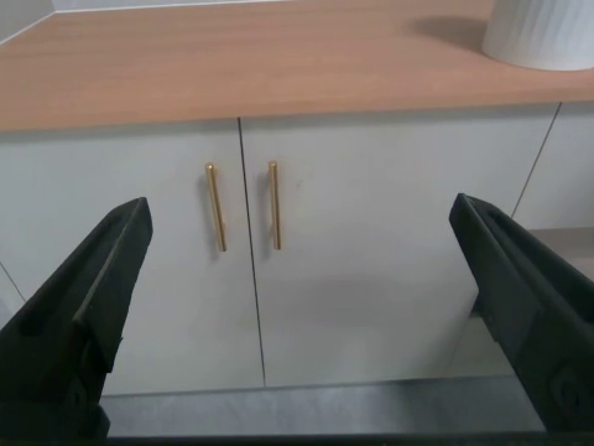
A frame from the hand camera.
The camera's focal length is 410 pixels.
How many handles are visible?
Two handles.

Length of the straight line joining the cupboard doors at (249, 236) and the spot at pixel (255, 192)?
7.5 cm

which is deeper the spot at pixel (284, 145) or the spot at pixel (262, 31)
the spot at pixel (262, 31)

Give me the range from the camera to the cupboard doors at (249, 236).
56.2 cm

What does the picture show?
Two dark gripper fingers are in front of a pale cupboard with gold handles and a wooden top, with part of a white ribbed object at the top right.

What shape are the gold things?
They are thin, straight bars.

